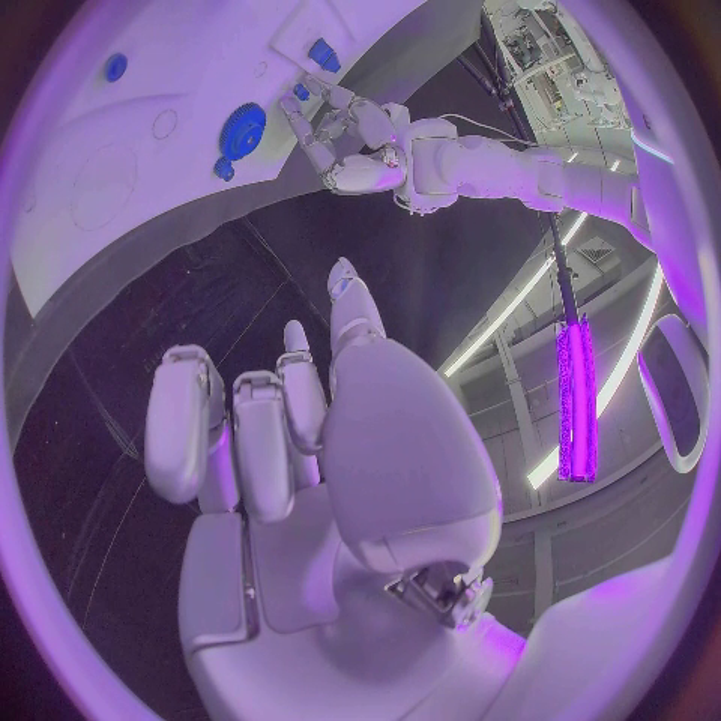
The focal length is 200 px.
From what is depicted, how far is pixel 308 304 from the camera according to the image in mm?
1075

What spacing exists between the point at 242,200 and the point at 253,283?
1.962ft

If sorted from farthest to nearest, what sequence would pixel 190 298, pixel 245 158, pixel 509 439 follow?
1. pixel 509 439
2. pixel 190 298
3. pixel 245 158

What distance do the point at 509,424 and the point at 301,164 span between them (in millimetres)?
2772

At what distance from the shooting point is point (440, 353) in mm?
1252

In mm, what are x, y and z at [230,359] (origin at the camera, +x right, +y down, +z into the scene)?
(-471, 1, 694)

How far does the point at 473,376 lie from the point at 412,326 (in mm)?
2011

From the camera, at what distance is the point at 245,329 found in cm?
76.5

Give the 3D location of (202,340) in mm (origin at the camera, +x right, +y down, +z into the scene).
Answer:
(-547, -55, 611)

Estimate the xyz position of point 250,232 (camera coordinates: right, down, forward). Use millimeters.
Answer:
(-489, -483, 815)

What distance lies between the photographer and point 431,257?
2.924 ft

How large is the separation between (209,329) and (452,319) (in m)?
1.210

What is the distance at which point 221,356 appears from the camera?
2.185ft

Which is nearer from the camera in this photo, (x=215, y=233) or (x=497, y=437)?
(x=215, y=233)

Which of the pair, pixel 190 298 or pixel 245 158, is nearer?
pixel 245 158

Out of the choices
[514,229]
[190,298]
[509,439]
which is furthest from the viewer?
[509,439]

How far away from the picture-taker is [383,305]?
105.1 centimetres

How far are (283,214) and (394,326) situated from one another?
2.445 feet

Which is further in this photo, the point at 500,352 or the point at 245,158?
the point at 500,352

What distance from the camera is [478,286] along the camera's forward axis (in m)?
0.971

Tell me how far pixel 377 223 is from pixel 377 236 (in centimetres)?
5.1

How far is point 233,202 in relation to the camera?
264 mm

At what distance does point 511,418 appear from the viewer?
6.554 ft
